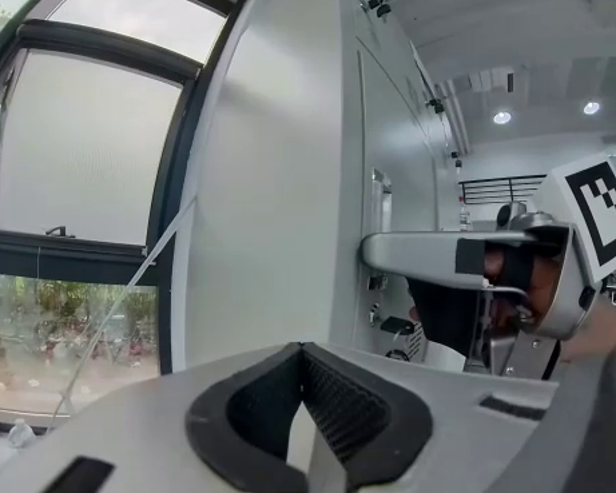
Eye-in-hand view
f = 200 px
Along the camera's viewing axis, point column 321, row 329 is 13 centimetres out.
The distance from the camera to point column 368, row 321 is 17 centimetres.
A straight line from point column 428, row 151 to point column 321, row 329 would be 39 centimetres long.
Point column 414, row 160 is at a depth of 27 centimetres.
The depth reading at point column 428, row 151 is 34 centimetres.
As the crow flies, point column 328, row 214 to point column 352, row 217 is 2 centimetres.
